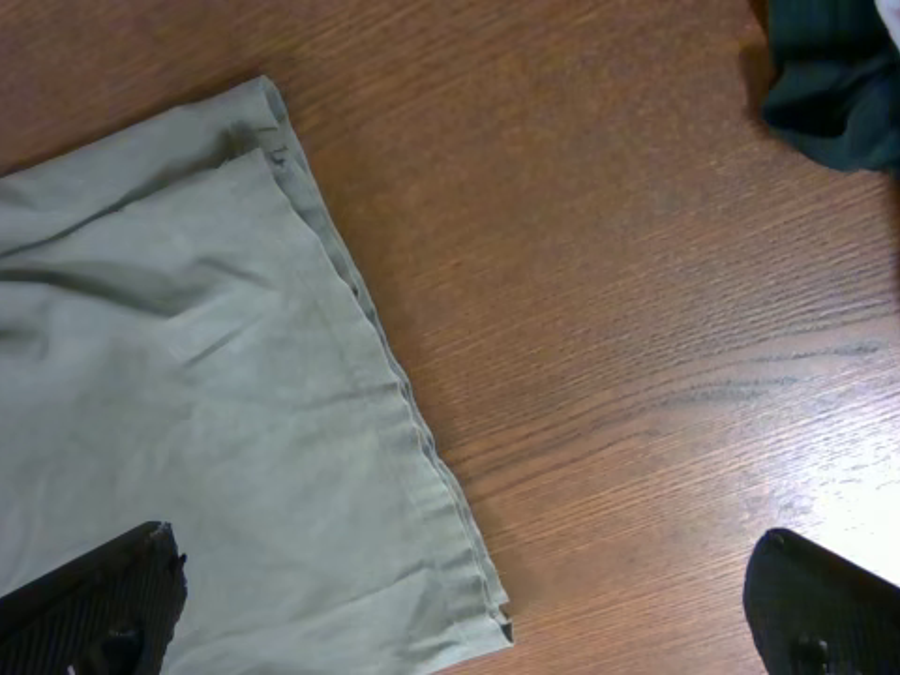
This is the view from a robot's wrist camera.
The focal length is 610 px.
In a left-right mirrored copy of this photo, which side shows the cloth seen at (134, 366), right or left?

right

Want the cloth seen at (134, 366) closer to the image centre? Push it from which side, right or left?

left

